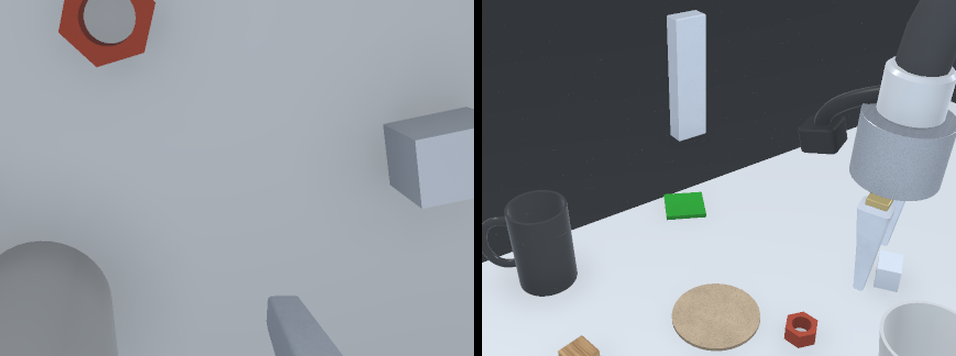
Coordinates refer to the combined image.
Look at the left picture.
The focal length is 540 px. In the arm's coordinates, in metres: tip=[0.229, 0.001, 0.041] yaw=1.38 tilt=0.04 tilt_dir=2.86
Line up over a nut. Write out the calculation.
Nut: at (76, 17)
Spot straight below the gripper: (129, 156)
Error right in the image ~ -0.017 m
Error up in the image ~ 0.057 m
Image right, in the arm's axes = (cos(yaw), sin(yaw)) = (cos(1.38), sin(1.38)) = (0.190, 0.982)
Image up, in the arm's axes = (-sin(yaw), cos(yaw)) = (-0.982, 0.190)
Move = error right * image right + error up * image up = -0.017 * (0.190, 0.982) + 0.057 * (-0.982, 0.190) = (-0.059, -0.006) m
Target = tip + move = (0.229, 0.001) + (-0.059, -0.006) = (0.170, -0.005) m
Distance to move = sqrt((-0.059)**2 + (-0.006)**2) = 0.059 m
Already lined up (within 0.02 m)? 0.059 >= 0.02, so no
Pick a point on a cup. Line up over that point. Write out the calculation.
Cup: at (31, 337)
Spot straight below the gripper: (129, 156)
Error right in the image ~ -0.024 m
Error up in the image ~ -0.029 m
Image right, in the arm's axes = (cos(yaw), sin(yaw)) = (cos(1.38), sin(1.38)) = (0.190, 0.982)
Image up, in the arm's axes = (-sin(yaw), cos(yaw)) = (-0.982, 0.190)
Move = error right * image right + error up * image up = -0.024 * (0.190, 0.982) + (-0.029) * (-0.982, 0.190) = (0.024, -0.029) m
Target = tip + move = (0.229, 0.001) + (0.024, -0.029) = (0.253, -0.028) m
Distance to move = sqrt(0.024**2 + (-0.029)**2) = 0.038 m
Already lined up (within 0.02 m)? 0.038 >= 0.02, so no
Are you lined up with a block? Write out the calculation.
Block: at (450, 156)
Spot straight below the gripper: (129, 156)
Error right in the image ~ 0.121 m
Error up in the image ~ 0.008 m
Image right, in the arm's axes = (cos(yaw), sin(yaw)) = (cos(1.38), sin(1.38)) = (0.190, 0.982)
Image up, in the arm's axes = (-sin(yaw), cos(yaw)) = (-0.982, 0.190)
Move = error right * image right + error up * image up = 0.121 * (0.190, 0.982) + 0.008 * (-0.982, 0.190) = (0.015, 0.120) m
Target = tip + move = (0.229, 0.001) + (0.015, 0.120) = (0.244, 0.121) m
Distance to move = sqrt(0.015**2 + 0.120**2) = 0.121 m
Lined up (within 0.02 m)? 0.121 >= 0.02, so no
